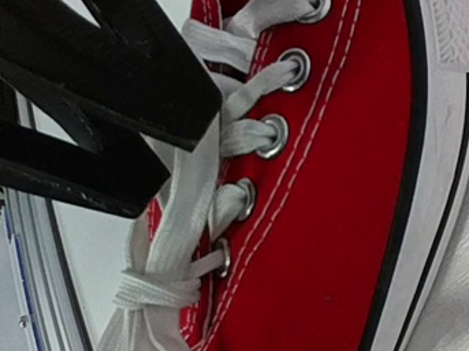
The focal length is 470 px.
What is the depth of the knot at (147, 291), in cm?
10.7
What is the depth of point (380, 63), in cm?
9.4
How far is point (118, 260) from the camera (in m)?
0.261
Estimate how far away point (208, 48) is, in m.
0.120
